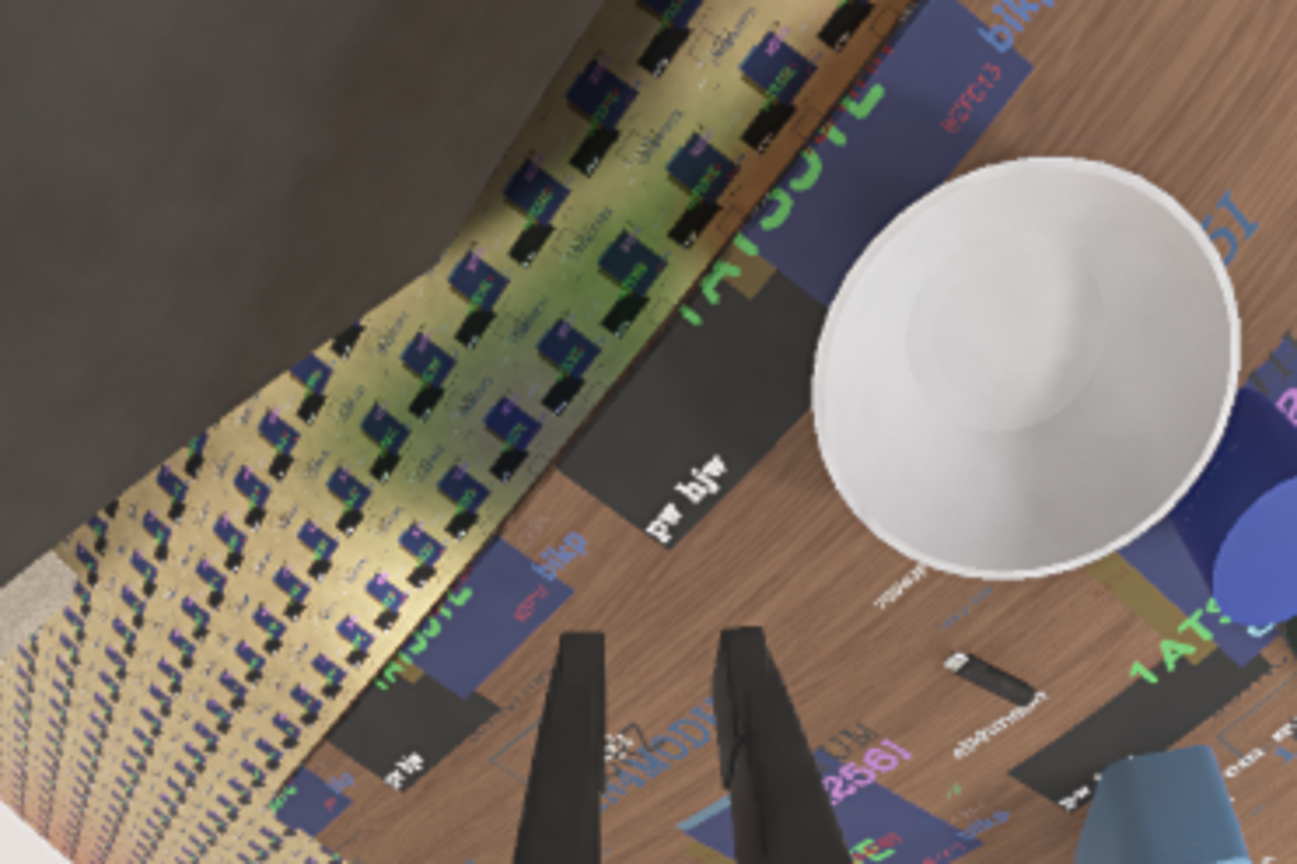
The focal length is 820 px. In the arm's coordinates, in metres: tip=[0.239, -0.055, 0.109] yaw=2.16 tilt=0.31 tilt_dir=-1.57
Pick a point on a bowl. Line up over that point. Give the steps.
Bowl: at (1026, 369)
Where the gripper would land: (750, 305)
Gap right in the picture: about 0.092 m
Gap up in the picture: about -0.012 m
Picture right, in the arm's axes = (cos(yaw), sin(yaw)) = (cos(2.16), sin(2.16)) = (-0.556, 0.831)
Picture up, in the arm's axes = (-sin(yaw), cos(yaw)) = (-0.831, -0.556)
Move = gap right * picture right + gap up * picture up = 0.092 * (-0.556, 0.831) + (-0.012) * (-0.831, -0.556) = (-0.041, 0.083) m
Goal = tip + move = (0.239, -0.055) + (-0.041, 0.083) = (0.198, 0.028) m
Distance to move = sqrt((-0.041)^2 + 0.083^2) = 0.093 m
Already lined up (within 0.02 m)? 0.093 >= 0.02, so no
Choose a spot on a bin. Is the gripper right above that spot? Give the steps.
Bin: at (1151, 841)
Where the gripper would land: (750, 305)
Gap right in the picture: about 0.198 m
Gap up in the picture: about -0.199 m
Picture right, in the arm's axes = (cos(yaw), sin(yaw)) = (cos(2.16), sin(2.16)) = (-0.556, 0.831)
Picture up, in the arm's axes = (-sin(yaw), cos(yaw)) = (-0.831, -0.556)
Move = gap right * picture right + gap up * picture up = 0.198 * (-0.556, 0.831) + (-0.199) * (-0.831, -0.556) = (0.055, 0.275) m
Goal = tip + move = (0.239, -0.055) + (0.055, 0.275) = (0.294, 0.220) m
Distance to move = sqrt(0.055^2 + 0.275^2) = 0.280 m
Lined up (within 0.02 m)? 0.280 >= 0.02, so no
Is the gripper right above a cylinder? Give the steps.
Cylinder: at (1267, 515)
Where the gripper would land: (750, 305)
Gap right in the picture: about 0.164 m
Gap up in the picture: about -0.029 m
Picture right, in the arm's axes = (cos(yaw), sin(yaw)) = (cos(2.16), sin(2.16)) = (-0.556, 0.831)
Picture up, in the arm's axes = (-sin(yaw), cos(yaw)) = (-0.831, -0.556)
Move = gap right * picture right + gap up * picture up = 0.164 * (-0.556, 0.831) + (-0.029) * (-0.831, -0.556) = (-0.067, 0.152) m
Goal = tip + move = (0.239, -0.055) + (-0.067, 0.152) = (0.172, 0.097) m
Distance to move = sqrt((-0.067)^2 + 0.152^2) = 0.166 m
Lined up (within 0.02 m)? 0.166 >= 0.02, so no
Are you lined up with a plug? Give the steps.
Plug: at (991, 676)
Where the gripper would land: (750, 305)
Gap right in the picture: about 0.110 m
Gap up in the picture: about -0.141 m
Picture right, in the arm's axes = (cos(yaw), sin(yaw)) = (cos(2.16), sin(2.16)) = (-0.556, 0.831)
Picture up, in the arm's axes = (-sin(yaw), cos(yaw)) = (-0.831, -0.556)
Move = gap right * picture right + gap up * picture up = 0.110 * (-0.556, 0.831) + (-0.141) * (-0.831, -0.556) = (0.056, 0.170) m
Goal = tip + move = (0.239, -0.055) + (0.056, 0.170) = (0.295, 0.115) m
Distance to move = sqrt(0.056^2 + 0.170^2) = 0.179 m
Lined up (within 0.02 m)? 0.179 >= 0.02, so no
